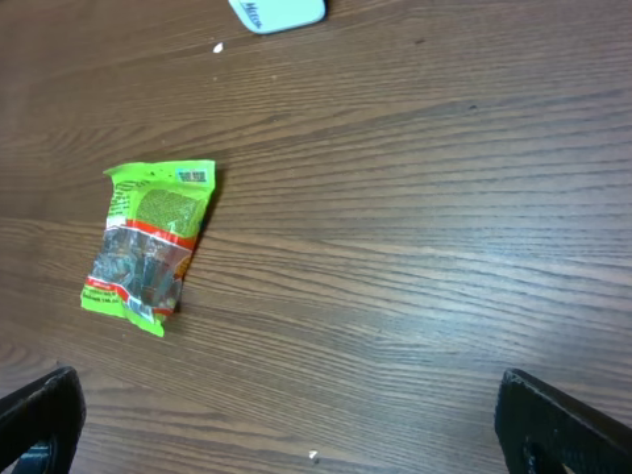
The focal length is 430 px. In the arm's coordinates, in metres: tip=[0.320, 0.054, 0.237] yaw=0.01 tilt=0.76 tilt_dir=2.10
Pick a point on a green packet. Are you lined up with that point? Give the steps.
Green packet: at (161, 190)
Spot straight below the gripper: (433, 346)
Offset right in the image ≈ -0.249 m
Offset up in the image ≈ 0.147 m
Image right, in the arm's axes = (cos(yaw), sin(yaw)) = (cos(0.01), sin(0.01)) = (1.000, 0.010)
Image up, in the arm's axes = (-sin(yaw), cos(yaw)) = (-0.010, 1.000)
Move = offset right × image right + offset up × image up = -0.249 × (1.000, 0.010) + 0.147 × (-0.010, 1.000) = (-0.250, 0.145) m
Goal = tip + move = (0.320, 0.054) + (-0.250, 0.145) = (0.070, 0.199) m
Length of the move = √((-0.250)² + 0.145²) = 0.289 m
Lined up (within 0.02 m)? 0.289 ≥ 0.02, so no
